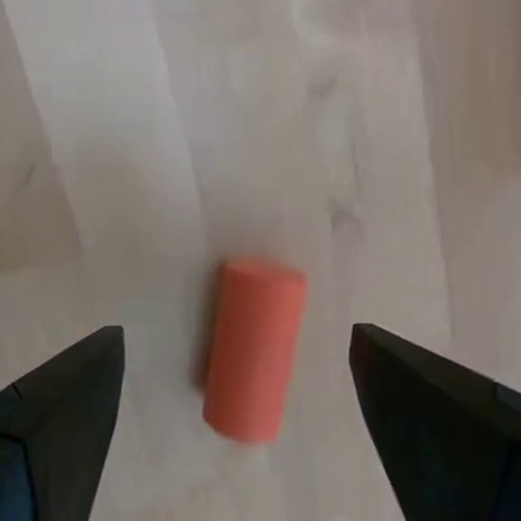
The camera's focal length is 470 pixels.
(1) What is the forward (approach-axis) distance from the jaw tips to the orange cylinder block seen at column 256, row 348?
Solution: Around 4.1cm to go.
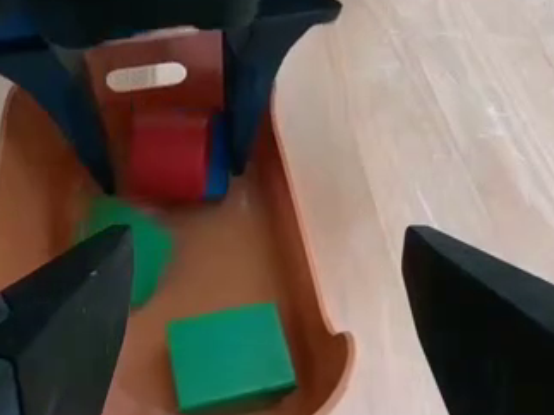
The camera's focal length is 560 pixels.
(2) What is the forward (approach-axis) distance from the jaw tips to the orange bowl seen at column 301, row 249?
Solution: Around 6.8cm to go.
